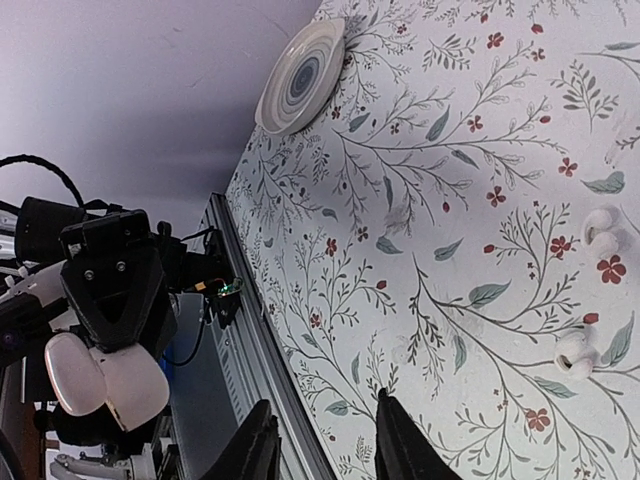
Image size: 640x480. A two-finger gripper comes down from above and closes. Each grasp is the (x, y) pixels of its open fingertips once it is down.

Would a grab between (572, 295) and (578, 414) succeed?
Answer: Yes

